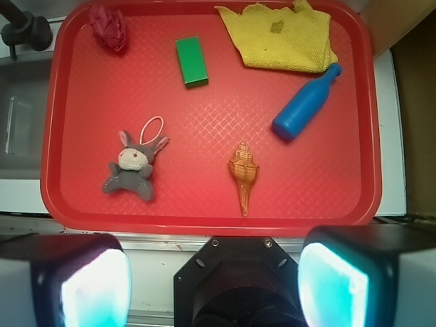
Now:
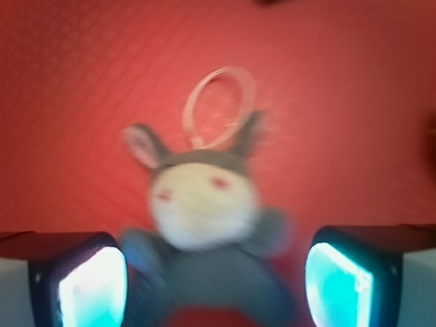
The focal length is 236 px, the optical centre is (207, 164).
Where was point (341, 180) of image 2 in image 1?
[188, 166]
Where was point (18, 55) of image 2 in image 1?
[84, 88]
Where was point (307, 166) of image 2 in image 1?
[178, 158]
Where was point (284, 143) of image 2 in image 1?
[172, 149]
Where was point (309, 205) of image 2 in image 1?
[174, 172]
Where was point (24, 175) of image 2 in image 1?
[81, 137]
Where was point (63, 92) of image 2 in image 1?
[101, 110]
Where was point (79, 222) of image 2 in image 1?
[97, 158]
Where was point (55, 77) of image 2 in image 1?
[99, 103]
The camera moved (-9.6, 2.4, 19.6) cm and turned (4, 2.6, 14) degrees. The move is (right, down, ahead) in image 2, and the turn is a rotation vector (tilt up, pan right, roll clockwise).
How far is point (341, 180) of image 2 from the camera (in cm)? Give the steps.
Same point in image 1: (188, 166)
Lens distortion: small
With the camera's turn undone = (188, 166) rotated by (-4, -2.6, -14) degrees = (180, 188)
Disparity in x = 180 - 341 = -161 px
Pixels from centre = 180 - 207 = -27 px
Depth = (focal length * move right - pixels from centre * move ahead) / disparity = (236 * (-9.6) - (-27) * 19.6) / (-161) = (-2265.6 - (-529.2)) / (-161) = -1736.4 / (-161) = 10.8 cm
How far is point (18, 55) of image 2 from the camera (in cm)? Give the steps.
Same point in image 1: (84, 88)
Lens distortion: too large to triangulate
Estimated depth: about 12.3 cm
